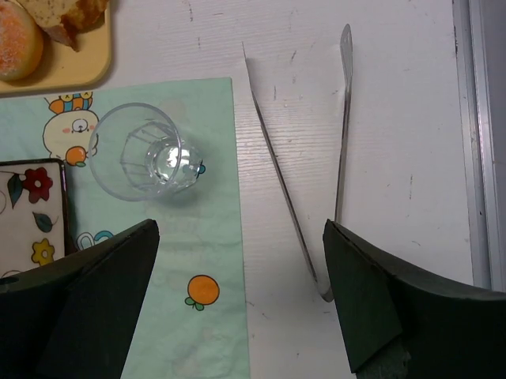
For alignment with the speckled bread slice at 60,17, is a rightward move of the end effector required? Write 1 for yes and 0 for no.

0

How far left or right should I steer the arm to line up with the yellow tray at 64,67? A rough figure will do.

218 mm left

How far ahead of the fingertips is the speckled bread slice at 60,17, measured along the gripper's pointing direction? A rough figure will do.

275 mm

How far is the yellow tray at 64,67 from where the picture was taken? A rough figure will do.

361 mm

